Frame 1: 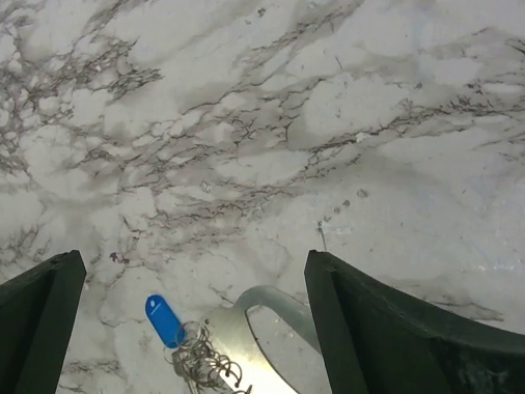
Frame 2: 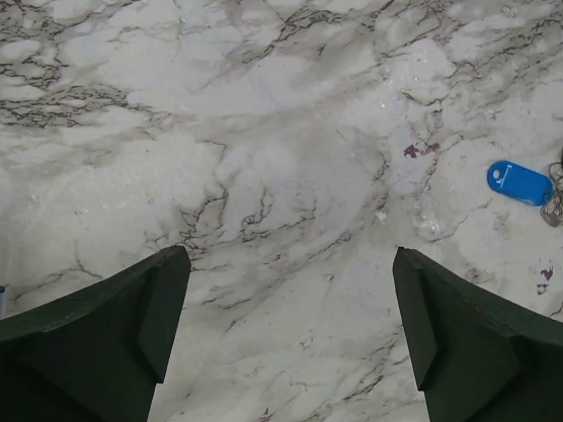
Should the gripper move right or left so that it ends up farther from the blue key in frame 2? left
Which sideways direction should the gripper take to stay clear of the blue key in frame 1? right
